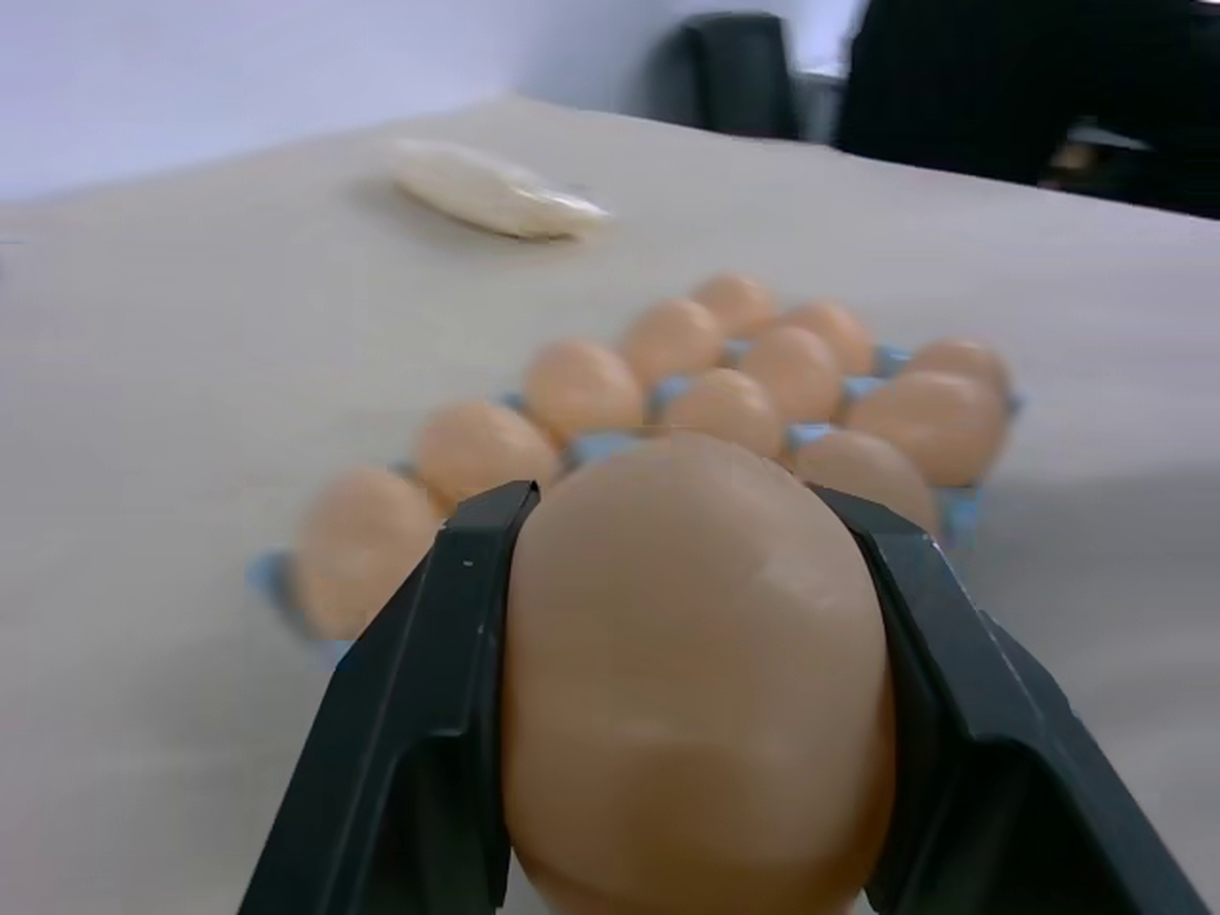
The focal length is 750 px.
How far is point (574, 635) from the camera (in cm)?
6.6
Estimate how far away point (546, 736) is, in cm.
6.4
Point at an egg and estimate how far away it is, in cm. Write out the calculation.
Pixel: (694, 668)
Endpoints: (508, 674), (887, 674)
Size in pixels = 887 - 508 = 379 px
True size: about 3.4 cm
Depth = focal length * true size / size in pixels = 750 * 3.4 / 379 = 6.7 cm
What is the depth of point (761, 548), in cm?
6.8
